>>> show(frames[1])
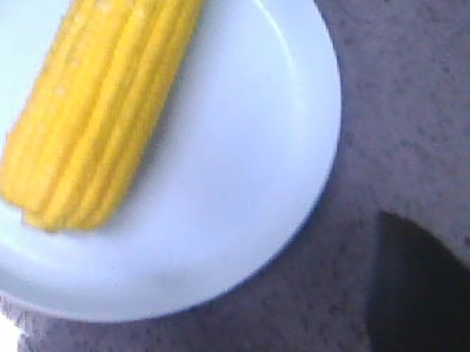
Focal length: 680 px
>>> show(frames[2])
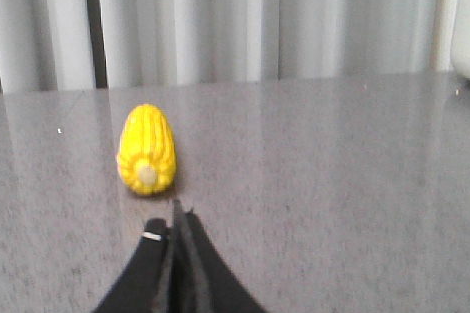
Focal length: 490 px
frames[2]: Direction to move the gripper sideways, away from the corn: right.
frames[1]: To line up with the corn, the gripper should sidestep left.
